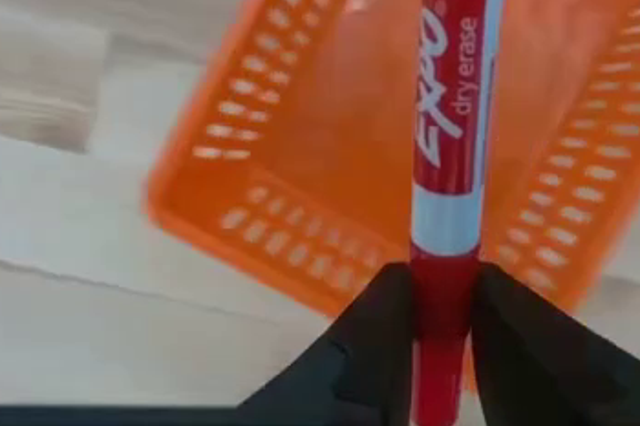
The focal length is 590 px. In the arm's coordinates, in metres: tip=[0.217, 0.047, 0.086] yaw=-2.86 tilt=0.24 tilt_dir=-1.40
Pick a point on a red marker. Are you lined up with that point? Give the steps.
Red marker: pixel (447, 68)
Going straight down, the gripper lands at: (440, 279)
Offset right in the picture ≈ -0.003 m
Offset up in the picture ≈ 0.037 m
Picture right, in the arm's axes = (cos(yaw), sin(yaw)) = (cos(-2.86), sin(-2.86)) = (-0.961, -0.278)
Picture up, in the arm's axes = (-sin(yaw), cos(yaw)) = (0.278, -0.961)
Move = offset right × picture right + offset up × picture up = -0.003 × (-0.961, -0.278) + 0.037 × (0.278, -0.961) = (0.013, -0.035) m
New position = tip + move = (0.217, 0.047) + (0.013, -0.035) = (0.230, 0.012) m
Distance to move = √(0.013² + (-0.035)²) = 0.037 m
Lined up (within 0.02 m)? 0.037 ≥ 0.02, so no
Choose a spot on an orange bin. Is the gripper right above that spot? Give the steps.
Orange bin: pixel (551, 72)
Going straight down, the gripper lands at: (440, 279)
Offset right in the picture ≈ 0.050 m
Offset up in the picture ≈ 0.044 m
Picture right, in the arm's axes = (cos(yaw), sin(yaw)) = (cos(-2.86), sin(-2.86)) = (-0.961, -0.278)
Picture up, in the arm's axes = (-sin(yaw), cos(yaw)) = (0.278, -0.961)
Move = offset right × picture right + offset up × picture up = 0.050 × (-0.961, -0.278) + 0.044 × (0.278, -0.961) = (-0.036, -0.056) m
New position = tip + move = (0.217, 0.047) + (-0.036, -0.056) = (0.181, -0.009) m
Distance to move = √((-0.036)² + (-0.056)²) = 0.067 m
Lined up (within 0.02 m)? 0.067 ≥ 0.02, so no
